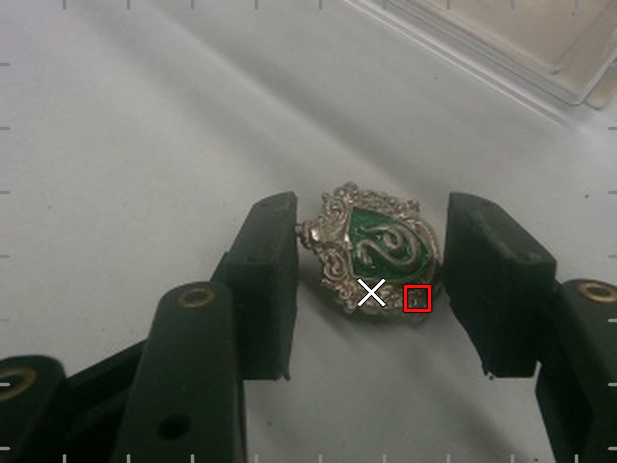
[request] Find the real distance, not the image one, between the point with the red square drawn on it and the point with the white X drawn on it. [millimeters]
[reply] 13
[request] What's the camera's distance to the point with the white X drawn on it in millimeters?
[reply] 95
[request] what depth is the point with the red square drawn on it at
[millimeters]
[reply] 99
